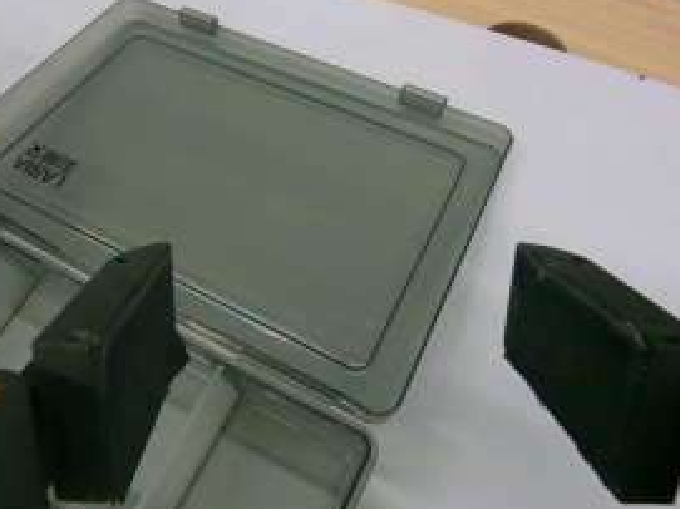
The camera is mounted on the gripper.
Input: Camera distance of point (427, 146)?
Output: 23.3 centimeters
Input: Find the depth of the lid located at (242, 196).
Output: 22.5 centimeters
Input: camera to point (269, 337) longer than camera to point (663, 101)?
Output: no
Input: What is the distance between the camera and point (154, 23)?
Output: 26.2 centimeters
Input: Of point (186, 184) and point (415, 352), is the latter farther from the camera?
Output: no
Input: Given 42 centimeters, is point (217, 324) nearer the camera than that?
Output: yes
